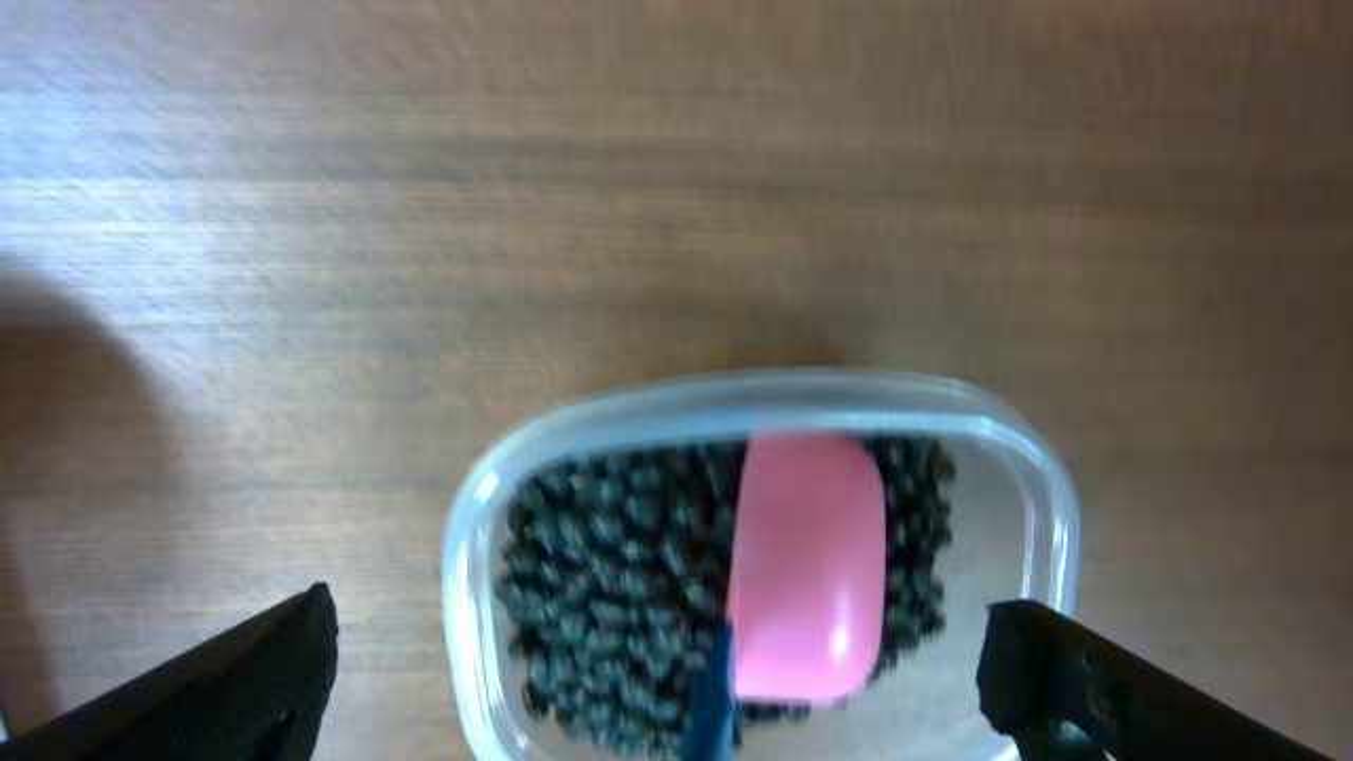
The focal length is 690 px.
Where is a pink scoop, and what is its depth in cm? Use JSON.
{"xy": [810, 542], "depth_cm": 17.0}
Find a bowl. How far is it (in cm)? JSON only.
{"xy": [914, 719], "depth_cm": 27.1}
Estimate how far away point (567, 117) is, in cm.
20.9
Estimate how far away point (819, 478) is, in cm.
17.2
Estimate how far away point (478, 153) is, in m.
0.210
